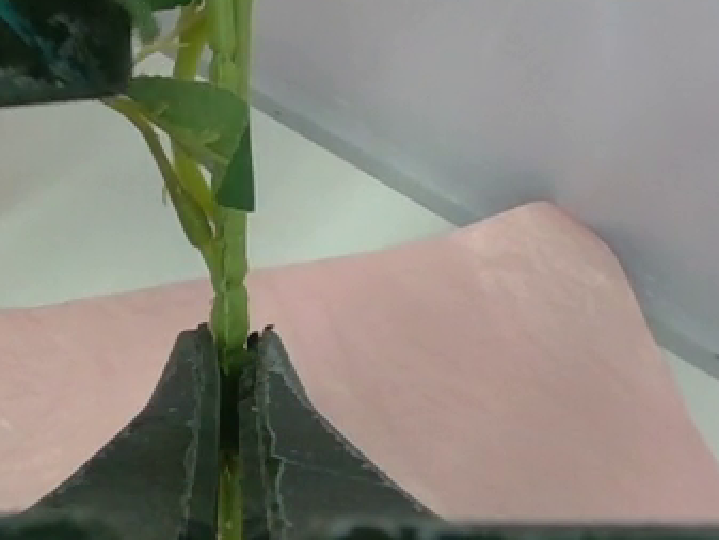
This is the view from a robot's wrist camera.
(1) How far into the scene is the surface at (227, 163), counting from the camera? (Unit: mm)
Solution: 120 mm, roughly.
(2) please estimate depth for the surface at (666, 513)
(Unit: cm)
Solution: Roughly 55.6 cm from the viewpoint.
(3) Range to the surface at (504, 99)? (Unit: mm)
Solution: Depth: 620 mm.
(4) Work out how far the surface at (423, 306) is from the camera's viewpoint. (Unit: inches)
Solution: Somewhere near 24.0 in.
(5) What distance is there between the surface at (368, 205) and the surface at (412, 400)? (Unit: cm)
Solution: About 15.6 cm apart.
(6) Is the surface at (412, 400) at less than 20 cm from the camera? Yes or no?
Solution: no
